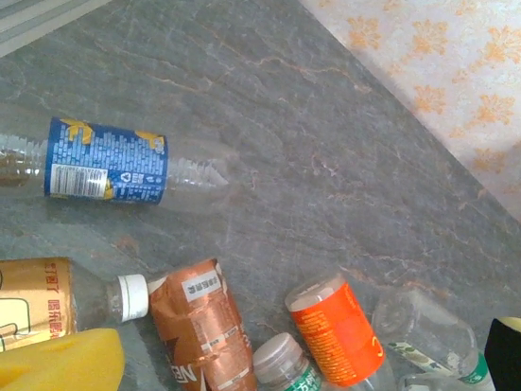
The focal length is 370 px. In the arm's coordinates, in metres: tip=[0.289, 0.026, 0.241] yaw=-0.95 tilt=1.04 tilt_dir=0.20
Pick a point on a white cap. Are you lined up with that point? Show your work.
White cap: at (133, 284)
Going straight down, the gripper lands at: (125, 365)
Error right in the image: about -0.012 m (measured parallel to the ground, though from here the point appears right of the landing spot)
Error up in the image: about 0.049 m
Image right, in the arm's axes = (cos(yaw), sin(yaw)) = (cos(-0.95), sin(-0.95)) = (0.582, -0.813)
Image up, in the arm's axes = (-sin(yaw), cos(yaw)) = (0.813, 0.582)
Move = error right * image right + error up * image up = -0.012 * (0.582, -0.813) + 0.049 * (0.813, 0.582) = (0.033, 0.038) m
New position = tip + move = (0.289, 0.026) + (0.033, 0.038) = (0.322, 0.064) m
Distance to move = sqrt(0.033^2 + 0.038^2) = 0.050 m
Lined up (within 0.02 m)? 0.050 >= 0.02, so no
